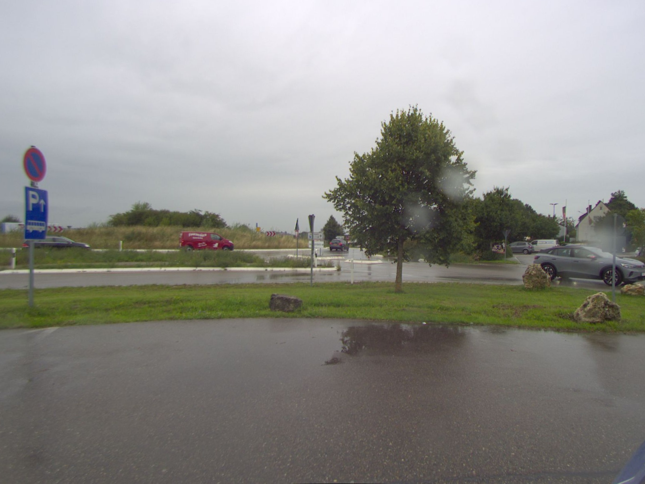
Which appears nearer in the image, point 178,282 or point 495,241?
point 178,282

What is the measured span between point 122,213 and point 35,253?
32700 millimetres

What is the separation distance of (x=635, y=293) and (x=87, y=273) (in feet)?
80.4

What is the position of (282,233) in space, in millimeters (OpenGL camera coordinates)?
(-5644, 1223, -57585)

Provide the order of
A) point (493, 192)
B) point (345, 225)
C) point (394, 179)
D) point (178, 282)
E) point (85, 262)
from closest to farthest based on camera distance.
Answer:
point (394, 179) → point (345, 225) → point (178, 282) → point (85, 262) → point (493, 192)

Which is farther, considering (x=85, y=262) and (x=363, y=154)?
(x=85, y=262)

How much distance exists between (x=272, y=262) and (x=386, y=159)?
14787 mm

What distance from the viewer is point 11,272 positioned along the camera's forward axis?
2208 cm

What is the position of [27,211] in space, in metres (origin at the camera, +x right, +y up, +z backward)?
(-5.08, 0.51, -7.15)

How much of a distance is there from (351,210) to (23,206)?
27.8ft

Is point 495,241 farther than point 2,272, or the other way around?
point 495,241

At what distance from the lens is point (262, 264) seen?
25.2m

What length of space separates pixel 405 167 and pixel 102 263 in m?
20.2

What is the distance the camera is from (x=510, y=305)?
335 inches

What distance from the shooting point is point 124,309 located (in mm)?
7576

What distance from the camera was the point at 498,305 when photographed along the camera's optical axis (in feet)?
27.4

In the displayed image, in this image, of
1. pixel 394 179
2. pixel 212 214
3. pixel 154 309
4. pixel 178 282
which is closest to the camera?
pixel 154 309

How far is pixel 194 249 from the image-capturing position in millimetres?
30292

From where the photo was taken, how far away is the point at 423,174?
11.2 metres

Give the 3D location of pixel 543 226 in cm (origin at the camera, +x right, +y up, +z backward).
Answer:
(3497, 233, -6170)

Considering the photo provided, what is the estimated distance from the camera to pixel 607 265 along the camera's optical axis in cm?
1649

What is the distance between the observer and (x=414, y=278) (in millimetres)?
19243

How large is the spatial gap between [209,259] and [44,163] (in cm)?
2108
